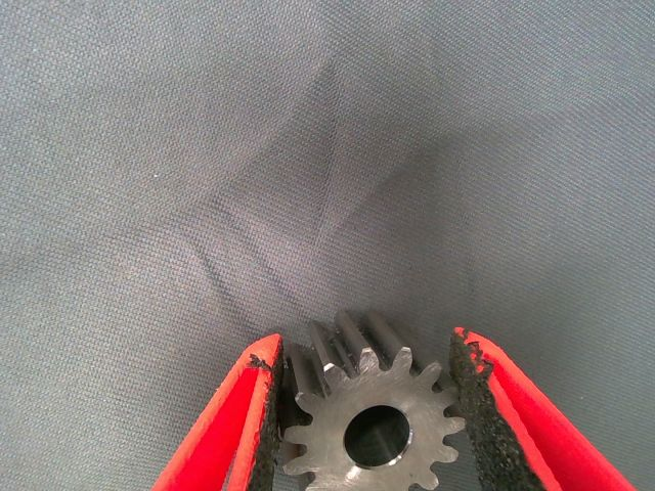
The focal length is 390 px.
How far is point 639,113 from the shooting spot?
119 millimetres

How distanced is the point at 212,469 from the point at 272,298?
0.049 metres

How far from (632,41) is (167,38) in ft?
0.424

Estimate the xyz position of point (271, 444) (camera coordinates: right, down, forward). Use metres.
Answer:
(-0.012, 0.039, 0.075)

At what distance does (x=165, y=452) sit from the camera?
10.8 centimetres

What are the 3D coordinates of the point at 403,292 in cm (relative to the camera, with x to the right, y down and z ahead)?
(2.1, 1.5, 11.6)

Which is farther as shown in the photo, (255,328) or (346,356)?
(255,328)

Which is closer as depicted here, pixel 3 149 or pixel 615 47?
pixel 3 149

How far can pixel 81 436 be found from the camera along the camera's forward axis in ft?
0.336

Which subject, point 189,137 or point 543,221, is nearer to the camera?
point 189,137

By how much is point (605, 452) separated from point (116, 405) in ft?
0.531

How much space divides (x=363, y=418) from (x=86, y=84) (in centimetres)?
9.9

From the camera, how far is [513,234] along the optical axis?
4.67 inches

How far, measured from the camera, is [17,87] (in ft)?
0.286

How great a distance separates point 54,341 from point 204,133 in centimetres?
6.4

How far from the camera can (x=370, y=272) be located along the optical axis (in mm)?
113

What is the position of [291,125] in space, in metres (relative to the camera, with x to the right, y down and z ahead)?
(-0.011, -0.030, 0.101)

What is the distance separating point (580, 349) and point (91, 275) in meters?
0.149

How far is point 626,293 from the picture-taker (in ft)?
0.426

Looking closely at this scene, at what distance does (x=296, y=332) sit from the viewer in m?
0.111

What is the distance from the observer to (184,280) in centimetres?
10.3
